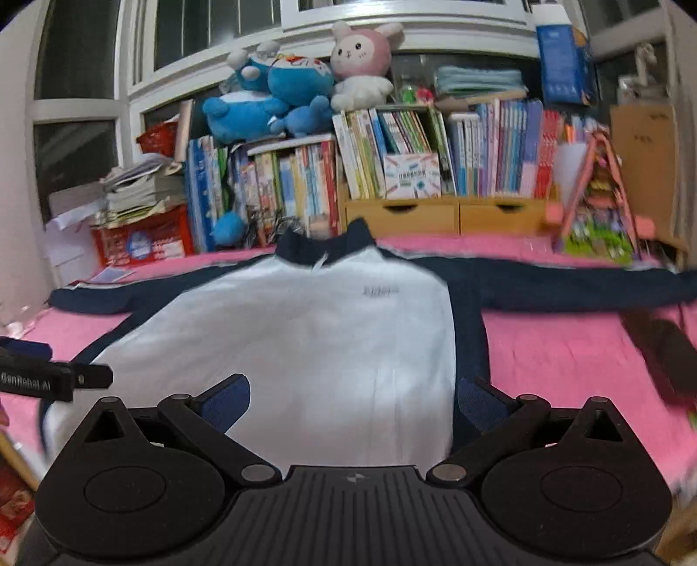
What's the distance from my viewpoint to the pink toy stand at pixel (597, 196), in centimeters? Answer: 42
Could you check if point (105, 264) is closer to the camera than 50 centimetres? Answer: no
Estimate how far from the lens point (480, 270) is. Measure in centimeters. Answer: 41
